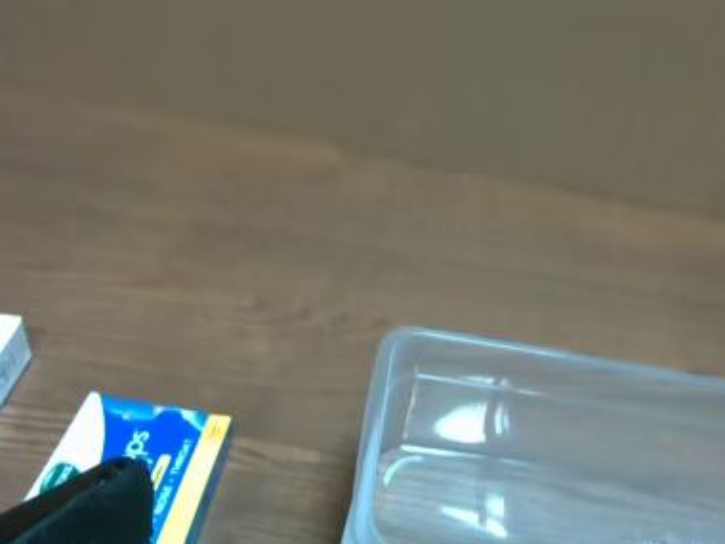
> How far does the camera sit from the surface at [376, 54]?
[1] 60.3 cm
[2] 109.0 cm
[1] 60.3 cm
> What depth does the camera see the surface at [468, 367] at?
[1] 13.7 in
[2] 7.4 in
[1] 13.7 in
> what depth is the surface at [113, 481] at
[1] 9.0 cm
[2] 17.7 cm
[1] 9.0 cm
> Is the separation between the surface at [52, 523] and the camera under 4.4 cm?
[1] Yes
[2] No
[2] No
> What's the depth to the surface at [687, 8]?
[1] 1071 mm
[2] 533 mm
[2] 533 mm
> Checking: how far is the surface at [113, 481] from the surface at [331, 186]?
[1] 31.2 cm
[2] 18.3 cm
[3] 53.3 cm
[3] 53.3 cm
